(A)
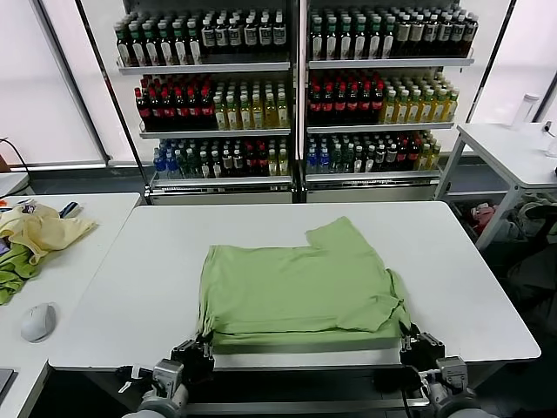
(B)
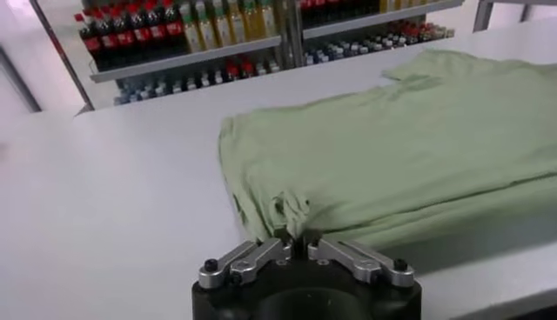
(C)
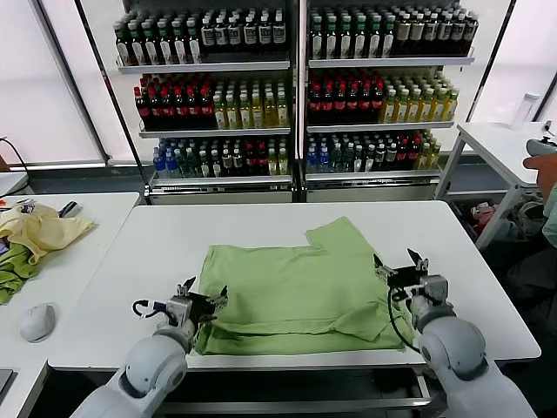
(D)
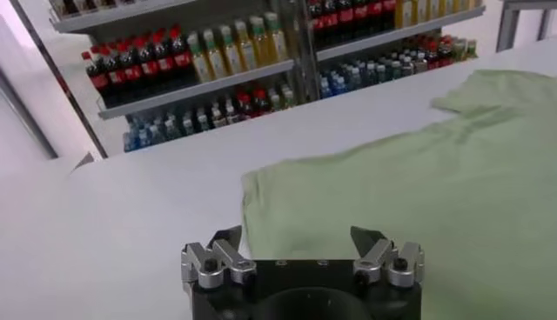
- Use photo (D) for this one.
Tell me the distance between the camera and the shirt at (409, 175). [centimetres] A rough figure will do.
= 33
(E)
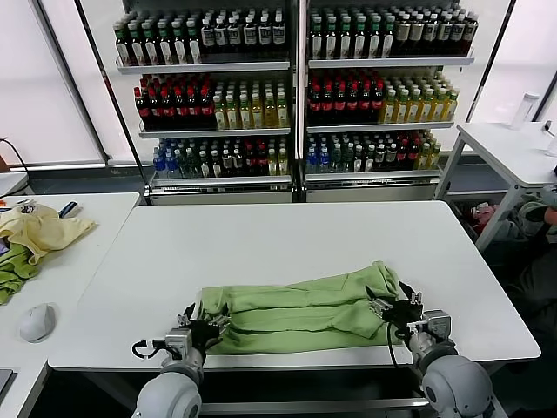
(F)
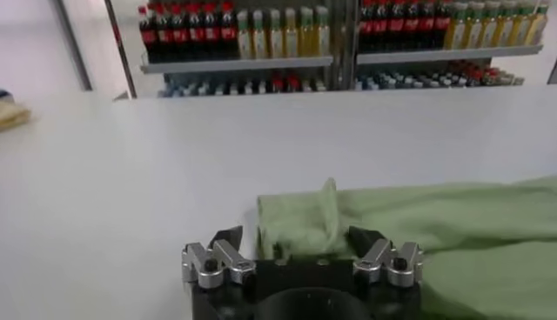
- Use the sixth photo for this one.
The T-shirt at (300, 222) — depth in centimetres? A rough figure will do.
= 26
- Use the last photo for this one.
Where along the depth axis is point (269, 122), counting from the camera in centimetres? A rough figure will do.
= 47
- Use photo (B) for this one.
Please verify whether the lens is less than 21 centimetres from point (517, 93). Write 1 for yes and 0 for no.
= 0
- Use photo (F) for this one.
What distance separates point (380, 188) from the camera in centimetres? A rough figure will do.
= 30
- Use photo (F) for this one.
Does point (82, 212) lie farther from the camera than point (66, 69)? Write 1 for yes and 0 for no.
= 0
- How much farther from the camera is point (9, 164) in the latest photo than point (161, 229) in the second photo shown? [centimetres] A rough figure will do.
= 7
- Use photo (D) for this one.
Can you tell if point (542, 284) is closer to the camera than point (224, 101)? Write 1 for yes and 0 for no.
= 1
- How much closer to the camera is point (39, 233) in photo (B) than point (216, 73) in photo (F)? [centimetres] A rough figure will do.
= 126
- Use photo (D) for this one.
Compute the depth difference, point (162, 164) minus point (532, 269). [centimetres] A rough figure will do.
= 26
